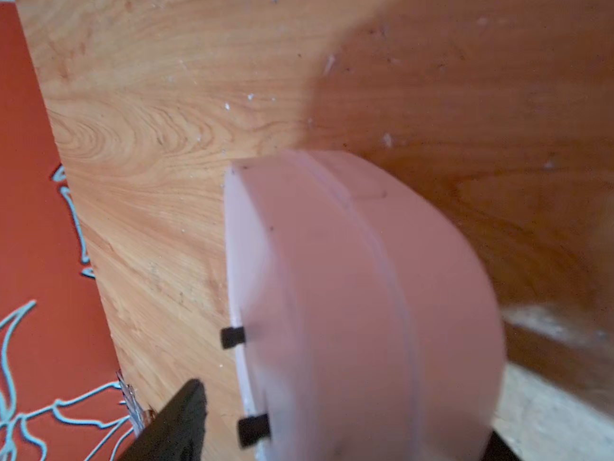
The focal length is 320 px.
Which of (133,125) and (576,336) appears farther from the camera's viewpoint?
(133,125)

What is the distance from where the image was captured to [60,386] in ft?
1.668

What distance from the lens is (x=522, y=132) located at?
7.7cm

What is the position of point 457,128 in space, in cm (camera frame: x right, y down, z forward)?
(4.2, -2.7, 8.7)

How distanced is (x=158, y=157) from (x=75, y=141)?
0.662 ft

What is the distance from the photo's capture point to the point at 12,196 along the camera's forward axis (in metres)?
0.405

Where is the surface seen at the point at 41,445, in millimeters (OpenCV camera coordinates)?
(-405, 306, 518)

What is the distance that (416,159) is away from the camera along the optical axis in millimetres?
97

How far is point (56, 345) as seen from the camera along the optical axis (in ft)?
1.599

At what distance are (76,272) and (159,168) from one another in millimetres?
354

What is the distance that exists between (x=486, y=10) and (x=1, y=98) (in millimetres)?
508

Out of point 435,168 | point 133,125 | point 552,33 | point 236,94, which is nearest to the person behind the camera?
point 552,33

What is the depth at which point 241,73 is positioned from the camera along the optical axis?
138 mm

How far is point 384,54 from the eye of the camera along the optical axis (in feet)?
0.308

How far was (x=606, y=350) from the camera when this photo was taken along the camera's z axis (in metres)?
0.080

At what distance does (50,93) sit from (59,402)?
429 mm

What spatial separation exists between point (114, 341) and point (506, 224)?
22.94 inches

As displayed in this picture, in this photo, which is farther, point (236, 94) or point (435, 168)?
point (236, 94)

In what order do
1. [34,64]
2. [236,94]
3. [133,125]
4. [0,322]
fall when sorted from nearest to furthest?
[236,94]
[133,125]
[34,64]
[0,322]

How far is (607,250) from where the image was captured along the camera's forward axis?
0.240ft

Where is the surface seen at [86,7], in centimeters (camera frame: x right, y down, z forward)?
(-15.9, -15.1, 22.8)

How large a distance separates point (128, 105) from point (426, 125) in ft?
0.719

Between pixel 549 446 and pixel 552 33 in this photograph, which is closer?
pixel 552 33
